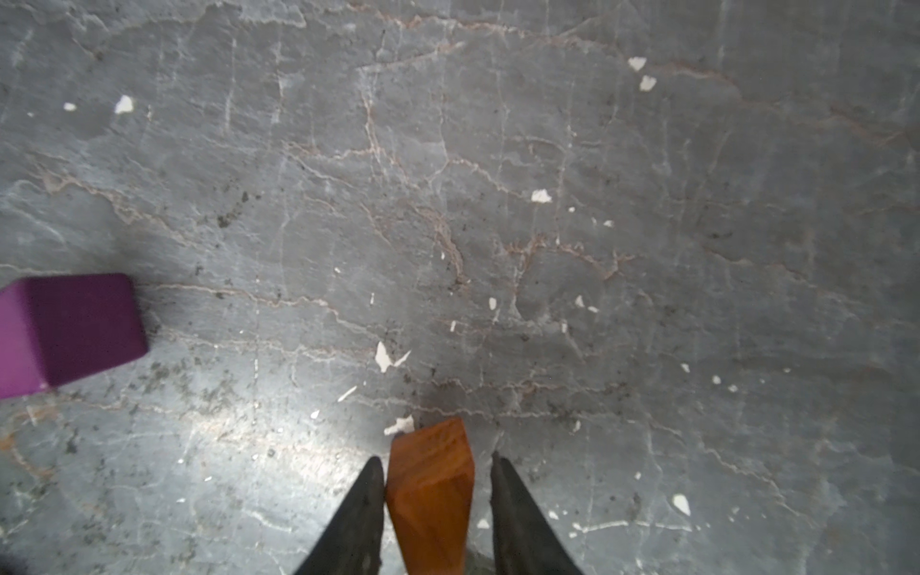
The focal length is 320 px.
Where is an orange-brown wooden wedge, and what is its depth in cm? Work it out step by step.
Location: (432, 549)
Edges: (385, 496), (471, 496)
Size in the image = 471 - 385 = 86 px
Actual size ~ 2.2 cm
Distance from the camera = focal length * actual size / size in the image = 320 * 2.2 / 86 = 8.2 cm
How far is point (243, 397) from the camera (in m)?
0.109
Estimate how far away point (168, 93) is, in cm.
10.1
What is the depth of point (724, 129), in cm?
11.3
